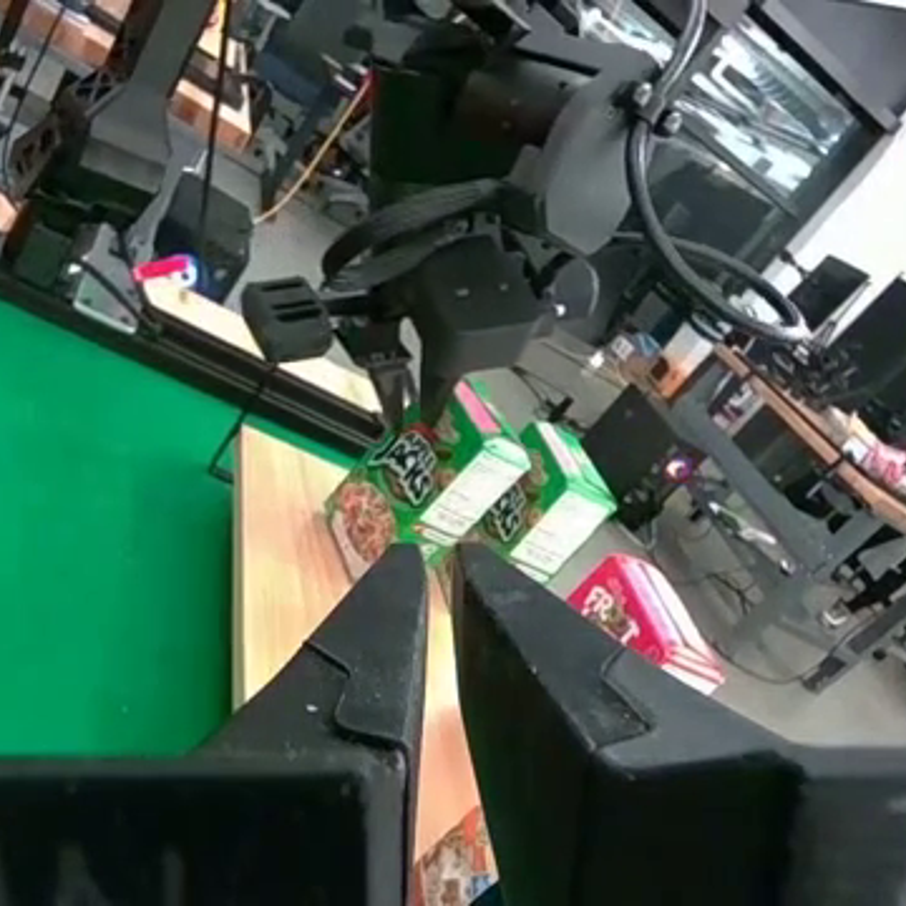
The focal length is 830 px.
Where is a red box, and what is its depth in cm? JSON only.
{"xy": [622, 595], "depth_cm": 41.7}
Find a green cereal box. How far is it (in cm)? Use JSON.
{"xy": [426, 481], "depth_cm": 47.9}
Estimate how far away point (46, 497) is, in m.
0.469
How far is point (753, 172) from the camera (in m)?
4.761
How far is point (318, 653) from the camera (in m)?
0.074
